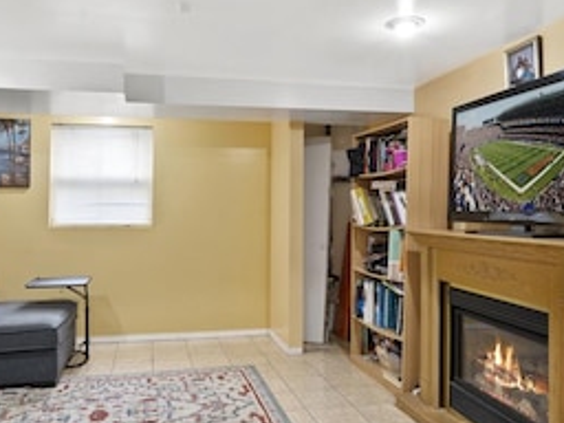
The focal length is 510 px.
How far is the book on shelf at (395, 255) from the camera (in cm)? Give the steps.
Endpoints: (395, 228), (394, 281)
Physical size ≈ 39.4 cm
Apparent size = √((395 − 394)² + (281 − 228)²) = 53 px
Distance from the camera = focal length × physical size / apparent size = 510 × 39.4 / 53 = 379.1 cm
